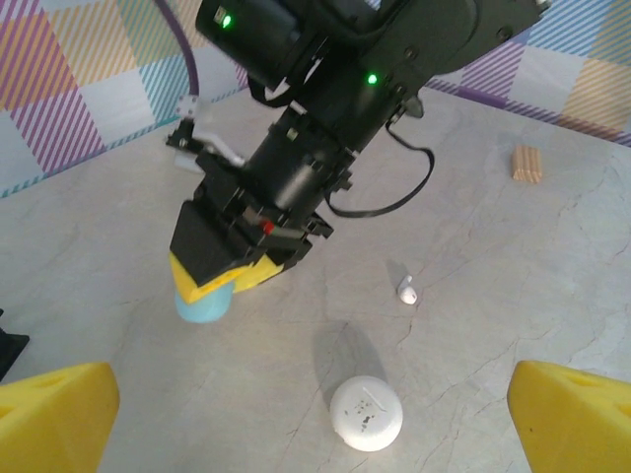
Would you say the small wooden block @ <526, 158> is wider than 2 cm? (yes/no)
Yes

